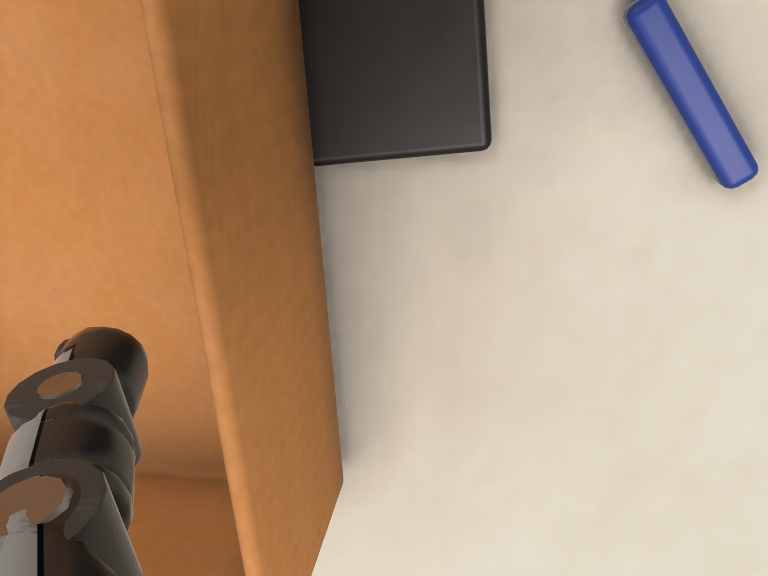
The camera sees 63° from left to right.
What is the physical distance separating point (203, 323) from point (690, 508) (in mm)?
298

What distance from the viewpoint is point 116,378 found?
0.121 metres

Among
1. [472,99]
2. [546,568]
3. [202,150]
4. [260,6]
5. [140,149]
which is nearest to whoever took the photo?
[202,150]

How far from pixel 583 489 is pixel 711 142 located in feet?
0.655

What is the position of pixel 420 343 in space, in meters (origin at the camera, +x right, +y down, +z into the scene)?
(0.019, 0.029, 0.335)

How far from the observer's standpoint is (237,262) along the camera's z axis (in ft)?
0.675

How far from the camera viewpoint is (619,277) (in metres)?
0.306

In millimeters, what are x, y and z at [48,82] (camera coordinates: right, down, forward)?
(-155, -95, 291)

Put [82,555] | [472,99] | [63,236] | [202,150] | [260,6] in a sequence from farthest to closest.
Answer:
[63,236] → [472,99] → [260,6] → [202,150] → [82,555]

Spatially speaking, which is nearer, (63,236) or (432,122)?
(432,122)

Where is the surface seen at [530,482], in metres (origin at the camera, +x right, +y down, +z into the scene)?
(0.084, 0.111, 0.360)

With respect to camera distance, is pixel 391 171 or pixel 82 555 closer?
pixel 82 555

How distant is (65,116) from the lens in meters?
0.296

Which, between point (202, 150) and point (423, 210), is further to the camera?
point (423, 210)

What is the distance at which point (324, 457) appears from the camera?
1.038 feet

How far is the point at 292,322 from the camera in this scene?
0.262m

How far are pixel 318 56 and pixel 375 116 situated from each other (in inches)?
1.39

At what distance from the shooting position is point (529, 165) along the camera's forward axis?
291 mm

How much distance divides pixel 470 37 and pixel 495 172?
0.201 feet

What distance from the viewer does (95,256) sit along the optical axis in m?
0.324

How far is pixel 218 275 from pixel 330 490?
0.177 meters

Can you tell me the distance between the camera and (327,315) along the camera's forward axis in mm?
316

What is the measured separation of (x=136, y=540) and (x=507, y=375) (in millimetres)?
211
